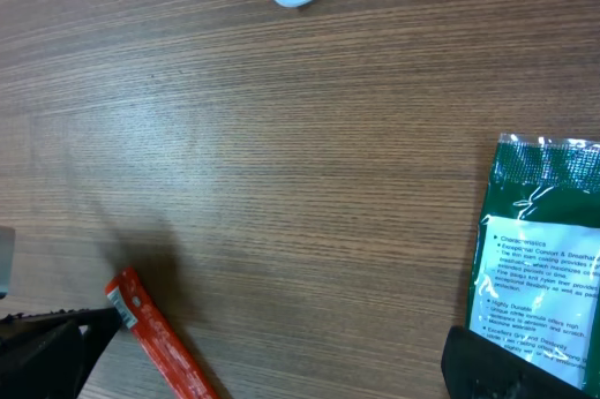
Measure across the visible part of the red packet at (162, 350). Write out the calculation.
True size ≈ 2.5 cm
Opposite edges: (151, 358), (178, 340)
Size in the image = √((178 - 151)² + (358 - 340)²) = 32 px
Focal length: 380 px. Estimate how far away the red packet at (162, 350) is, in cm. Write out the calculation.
Depth = focal length · true size / size in the image = 380 · 2.5 / 32 = 29.7 cm
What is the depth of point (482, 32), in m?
0.21
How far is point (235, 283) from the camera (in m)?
0.26
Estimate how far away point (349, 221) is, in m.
0.23
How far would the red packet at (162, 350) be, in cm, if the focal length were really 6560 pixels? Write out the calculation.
Depth = focal length · true size / size in the image = 6560 · 2.5 / 32 = 512.5 cm
